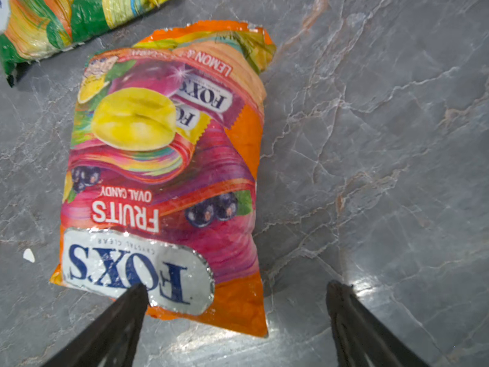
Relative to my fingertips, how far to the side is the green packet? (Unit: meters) Something like 0.134 metres left.
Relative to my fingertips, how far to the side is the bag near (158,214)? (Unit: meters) Something like 0.033 metres left.
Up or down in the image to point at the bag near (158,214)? Up, as the camera sees it.
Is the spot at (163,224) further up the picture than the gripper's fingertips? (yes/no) Yes.
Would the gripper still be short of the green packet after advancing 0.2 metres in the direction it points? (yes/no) No
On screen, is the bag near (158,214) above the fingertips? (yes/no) Yes.
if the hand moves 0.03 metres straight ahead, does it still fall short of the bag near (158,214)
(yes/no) No
